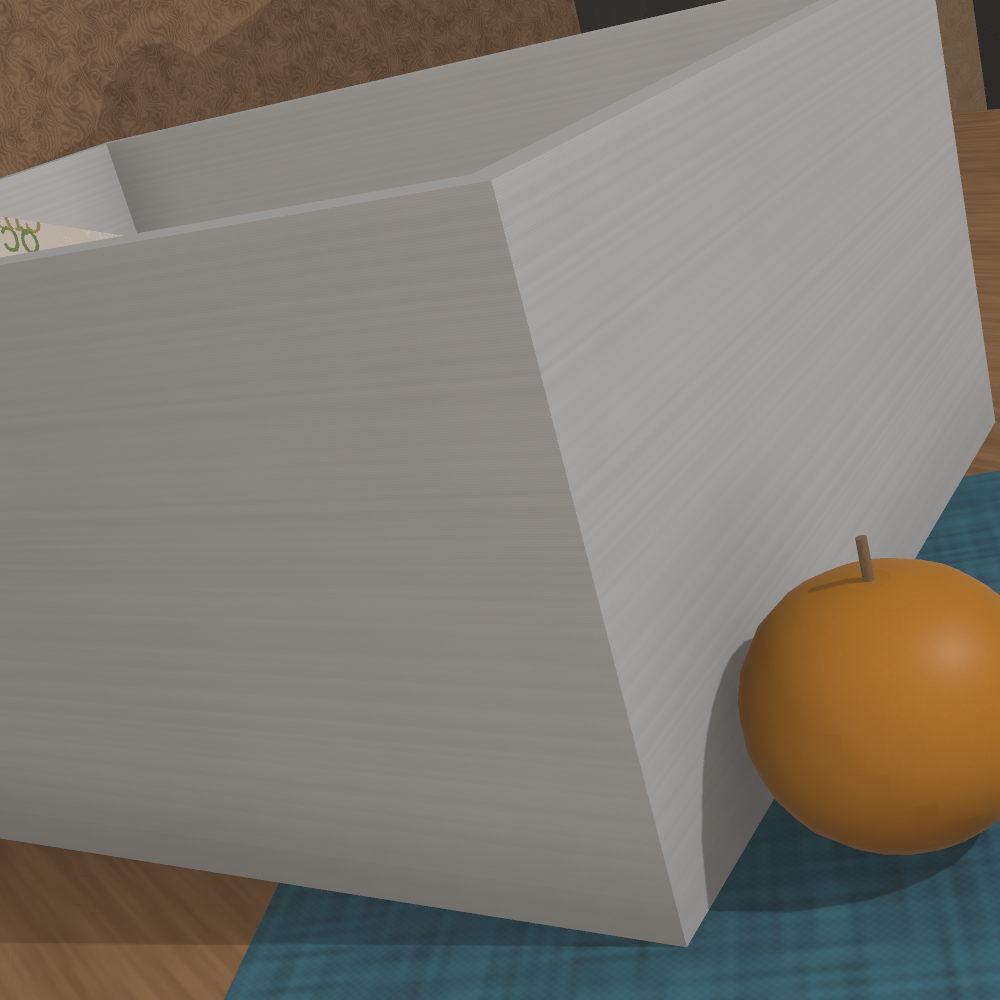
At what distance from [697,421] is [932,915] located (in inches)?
4.60

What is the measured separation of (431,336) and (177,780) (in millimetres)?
164

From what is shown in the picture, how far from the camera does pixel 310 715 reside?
0.344 meters

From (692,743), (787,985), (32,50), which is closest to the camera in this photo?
(787,985)

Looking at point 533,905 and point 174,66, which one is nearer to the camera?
point 533,905

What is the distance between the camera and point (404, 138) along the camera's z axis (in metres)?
0.608

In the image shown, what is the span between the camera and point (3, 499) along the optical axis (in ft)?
1.205

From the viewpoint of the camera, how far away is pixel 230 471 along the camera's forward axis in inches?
12.69

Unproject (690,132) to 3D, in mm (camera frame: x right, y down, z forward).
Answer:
(43, -83, 327)

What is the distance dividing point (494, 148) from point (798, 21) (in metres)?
0.220

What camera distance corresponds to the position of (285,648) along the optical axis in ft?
1.111

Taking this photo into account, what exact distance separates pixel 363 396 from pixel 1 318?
0.332 feet

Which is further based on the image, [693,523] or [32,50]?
[32,50]

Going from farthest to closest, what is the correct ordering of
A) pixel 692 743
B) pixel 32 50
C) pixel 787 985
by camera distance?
1. pixel 32 50
2. pixel 692 743
3. pixel 787 985

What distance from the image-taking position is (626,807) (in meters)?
0.307

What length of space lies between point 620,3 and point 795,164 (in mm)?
365

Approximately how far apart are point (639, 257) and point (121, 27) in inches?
33.93

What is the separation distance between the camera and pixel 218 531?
0.333 meters

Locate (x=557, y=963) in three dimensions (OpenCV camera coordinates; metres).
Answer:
(0.013, 0.103, 0.322)

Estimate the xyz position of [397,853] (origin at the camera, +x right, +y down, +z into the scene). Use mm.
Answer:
(-25, 85, 351)

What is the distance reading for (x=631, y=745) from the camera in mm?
298

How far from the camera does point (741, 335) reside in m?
0.348
